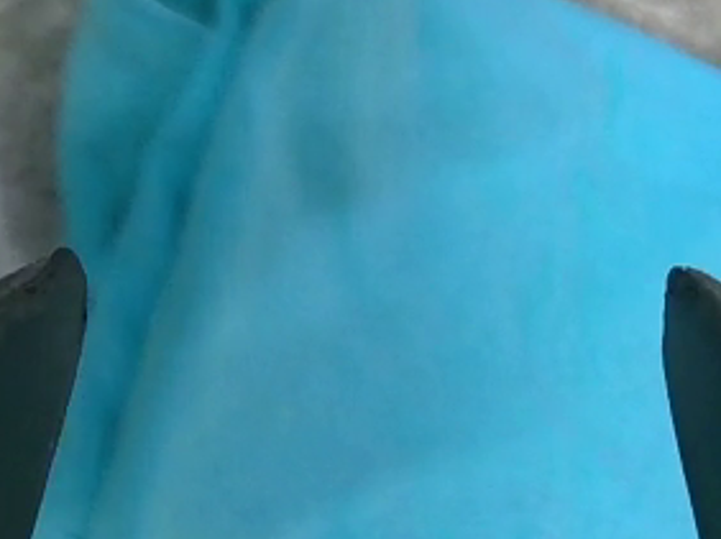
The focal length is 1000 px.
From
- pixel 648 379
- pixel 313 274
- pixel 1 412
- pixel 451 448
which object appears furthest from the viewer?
pixel 648 379

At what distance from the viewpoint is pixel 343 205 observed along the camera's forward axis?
0.755 feet

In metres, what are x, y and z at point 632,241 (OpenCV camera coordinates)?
(0.078, -0.008, 0.282)

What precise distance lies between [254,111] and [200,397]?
6.3 cm

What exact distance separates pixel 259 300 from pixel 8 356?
0.099m

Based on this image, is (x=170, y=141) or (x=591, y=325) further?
(x=591, y=325)

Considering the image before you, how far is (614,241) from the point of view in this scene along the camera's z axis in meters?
0.278

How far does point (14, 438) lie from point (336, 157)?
115 mm

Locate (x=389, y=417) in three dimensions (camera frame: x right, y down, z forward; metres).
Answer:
(0.007, 0.036, 0.248)

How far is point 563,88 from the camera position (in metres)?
0.260

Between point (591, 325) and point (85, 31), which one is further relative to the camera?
point (591, 325)

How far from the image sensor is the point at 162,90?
0.684 feet

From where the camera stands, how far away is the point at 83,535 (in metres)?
0.218

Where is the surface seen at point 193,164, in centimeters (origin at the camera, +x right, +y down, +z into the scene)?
(-3.5, -2.2, 21.3)

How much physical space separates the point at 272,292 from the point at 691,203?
0.452 feet

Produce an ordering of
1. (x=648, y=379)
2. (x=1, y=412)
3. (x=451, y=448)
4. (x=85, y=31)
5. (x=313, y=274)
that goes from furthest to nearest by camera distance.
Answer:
(x=648, y=379)
(x=451, y=448)
(x=313, y=274)
(x=85, y=31)
(x=1, y=412)

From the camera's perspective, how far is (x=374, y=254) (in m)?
0.237

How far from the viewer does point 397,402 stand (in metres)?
0.249

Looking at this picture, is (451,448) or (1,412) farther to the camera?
(451,448)

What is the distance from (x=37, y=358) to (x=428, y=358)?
0.430 feet

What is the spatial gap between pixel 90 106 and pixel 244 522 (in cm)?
9.8

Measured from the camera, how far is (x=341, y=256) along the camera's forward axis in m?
0.232

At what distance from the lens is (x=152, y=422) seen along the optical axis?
0.715ft
